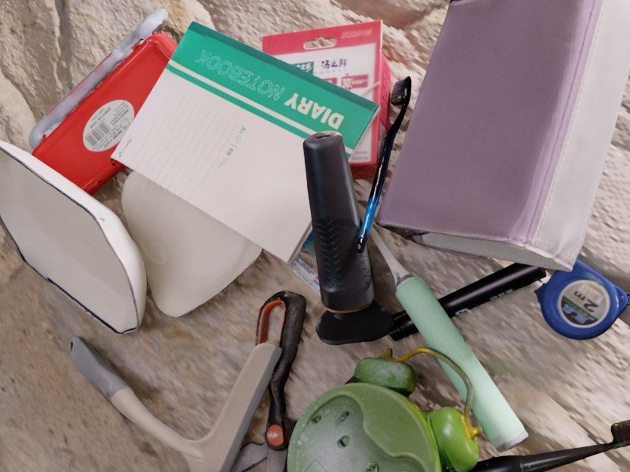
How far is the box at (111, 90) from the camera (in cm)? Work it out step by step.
Edge pixels: (168, 17), (32, 154)
Physical size across the view ≈ 20.5 cm
Size in pixels = √((168 − 32)² + (154 − 17)²) = 193 px
Focal length ≈ 690 px
Distance = focal length × physical size ÷ size in pixels = 690 × 20.5 ÷ 193 = 73.3 cm
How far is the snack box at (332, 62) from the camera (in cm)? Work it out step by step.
Edge pixels: (356, 23), (356, 179)
Physical size across the view ≈ 13.8 cm
Size in pixels = 179 − 23 = 156 px
Distance = focal length × physical size ÷ size in pixels = 690 × 13.8 ÷ 156 = 61.0 cm
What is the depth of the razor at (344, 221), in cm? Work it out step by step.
Edge pixels: (339, 135), (355, 343)
Physical size across the view ≈ 16.4 cm
Size in pixels = √((355 − 339)² + (343 − 135)²) = 209 px
Distance = focal length × physical size ÷ size in pixels = 690 × 16.4 ÷ 209 = 54.1 cm
